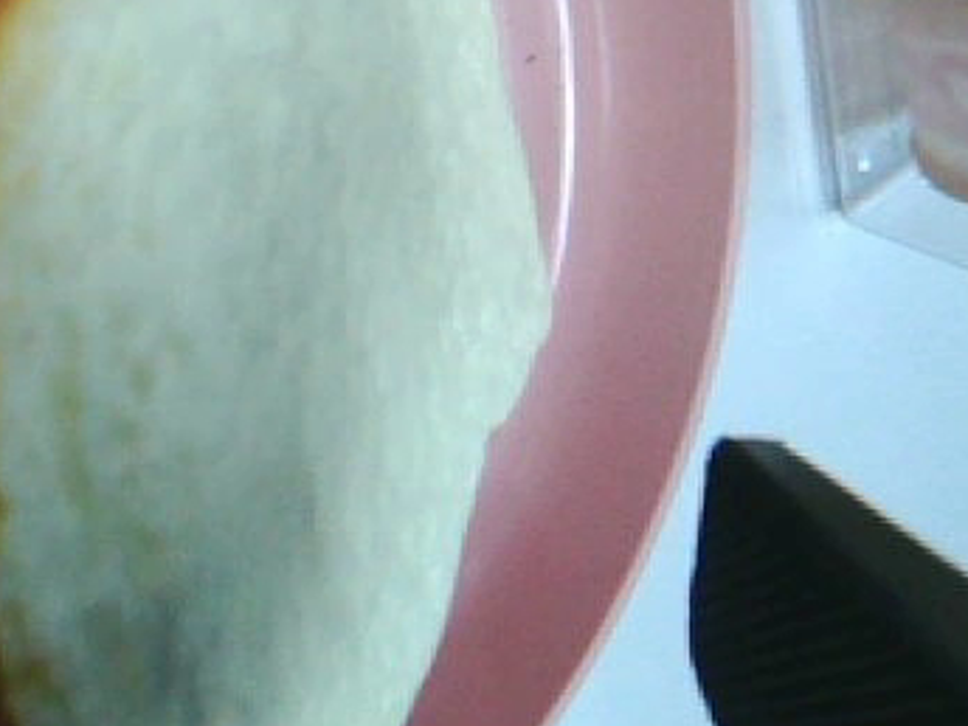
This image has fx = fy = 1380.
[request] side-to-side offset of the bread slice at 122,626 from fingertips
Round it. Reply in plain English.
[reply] Probably 1 cm left.
